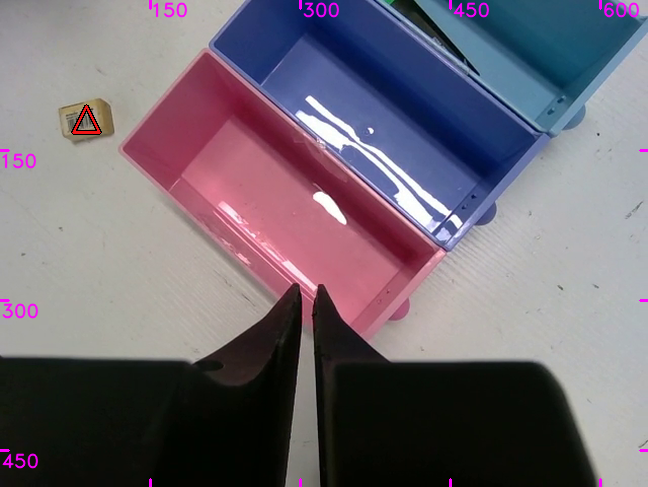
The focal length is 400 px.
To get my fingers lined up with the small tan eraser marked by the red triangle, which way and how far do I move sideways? Around 6.5 inches to the left.
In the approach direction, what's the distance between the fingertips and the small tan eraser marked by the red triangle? Around 6.5 inches forward.
